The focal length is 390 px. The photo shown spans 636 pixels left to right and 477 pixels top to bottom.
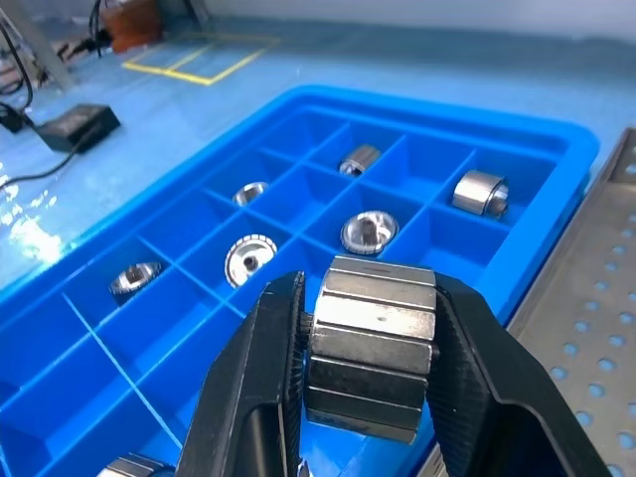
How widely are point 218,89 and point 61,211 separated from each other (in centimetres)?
25.3

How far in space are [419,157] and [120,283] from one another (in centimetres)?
22.0

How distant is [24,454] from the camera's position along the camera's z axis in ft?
0.607

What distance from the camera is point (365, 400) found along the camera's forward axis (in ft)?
0.250

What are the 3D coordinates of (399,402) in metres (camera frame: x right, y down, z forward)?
(0.017, 0.032, 0.075)

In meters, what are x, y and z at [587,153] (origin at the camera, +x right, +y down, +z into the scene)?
(0.148, -0.045, 0.208)

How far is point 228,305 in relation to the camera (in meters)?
0.204

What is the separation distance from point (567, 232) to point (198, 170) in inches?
9.37

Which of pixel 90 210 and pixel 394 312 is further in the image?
pixel 90 210

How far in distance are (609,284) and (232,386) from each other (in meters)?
0.215

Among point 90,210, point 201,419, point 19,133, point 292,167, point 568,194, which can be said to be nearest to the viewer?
point 201,419

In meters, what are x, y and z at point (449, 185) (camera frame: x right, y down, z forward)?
(0.084, -0.032, 0.237)

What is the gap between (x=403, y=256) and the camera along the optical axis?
223 mm

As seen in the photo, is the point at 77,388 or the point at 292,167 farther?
the point at 292,167

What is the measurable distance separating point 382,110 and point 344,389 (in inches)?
9.76

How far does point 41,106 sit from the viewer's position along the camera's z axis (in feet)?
2.116

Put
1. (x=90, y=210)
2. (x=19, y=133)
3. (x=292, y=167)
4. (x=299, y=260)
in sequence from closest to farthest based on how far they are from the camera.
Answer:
1. (x=299, y=260)
2. (x=292, y=167)
3. (x=90, y=210)
4. (x=19, y=133)

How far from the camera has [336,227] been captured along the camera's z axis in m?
0.255

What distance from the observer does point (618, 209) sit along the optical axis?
0.226 meters

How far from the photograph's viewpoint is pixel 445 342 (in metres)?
0.076

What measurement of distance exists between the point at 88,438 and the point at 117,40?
0.803 meters

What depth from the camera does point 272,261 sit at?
0.224 m

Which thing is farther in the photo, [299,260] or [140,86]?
[140,86]
